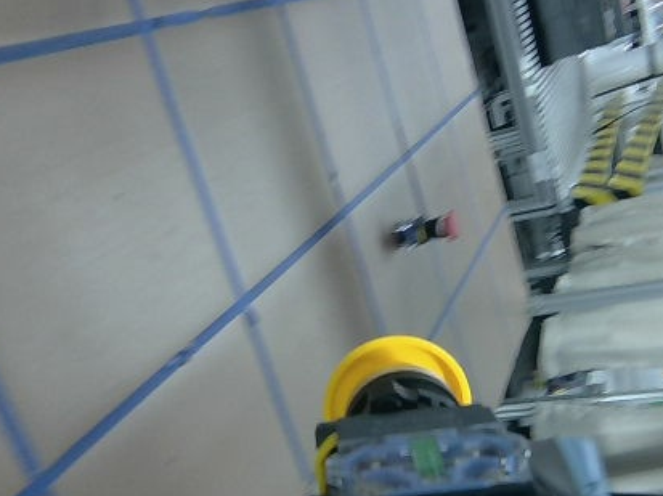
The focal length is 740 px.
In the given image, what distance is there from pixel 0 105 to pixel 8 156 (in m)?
0.04

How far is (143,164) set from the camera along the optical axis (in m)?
0.63

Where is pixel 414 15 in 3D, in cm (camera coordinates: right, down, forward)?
(13.8, -38.3, 123.4)

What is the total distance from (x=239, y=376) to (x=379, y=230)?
35.8cm

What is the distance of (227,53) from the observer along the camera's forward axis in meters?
0.75

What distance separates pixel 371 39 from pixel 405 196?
0.23 meters

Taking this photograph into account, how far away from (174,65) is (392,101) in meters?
0.48

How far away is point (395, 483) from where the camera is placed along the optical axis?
128mm

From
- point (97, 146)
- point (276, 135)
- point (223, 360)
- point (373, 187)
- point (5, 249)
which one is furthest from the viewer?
point (373, 187)

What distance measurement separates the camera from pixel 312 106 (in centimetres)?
88.1

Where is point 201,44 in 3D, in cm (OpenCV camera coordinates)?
(-12.1, -19.1, 71.2)

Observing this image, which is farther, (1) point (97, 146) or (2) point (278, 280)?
(2) point (278, 280)

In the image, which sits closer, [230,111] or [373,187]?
[230,111]

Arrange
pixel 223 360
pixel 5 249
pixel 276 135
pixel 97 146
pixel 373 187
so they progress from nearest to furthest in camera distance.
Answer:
pixel 5 249 → pixel 97 146 → pixel 223 360 → pixel 276 135 → pixel 373 187

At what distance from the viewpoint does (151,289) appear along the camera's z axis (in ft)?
2.01

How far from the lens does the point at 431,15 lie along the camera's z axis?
1310mm

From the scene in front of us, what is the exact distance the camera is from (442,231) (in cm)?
104.8

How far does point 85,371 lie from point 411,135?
72.8 centimetres

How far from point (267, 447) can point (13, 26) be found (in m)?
0.42

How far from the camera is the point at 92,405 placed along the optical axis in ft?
1.76

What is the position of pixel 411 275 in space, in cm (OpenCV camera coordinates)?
(11.5, 3.9, 105.7)

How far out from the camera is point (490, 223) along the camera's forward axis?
1437mm

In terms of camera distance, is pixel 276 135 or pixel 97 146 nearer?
pixel 97 146
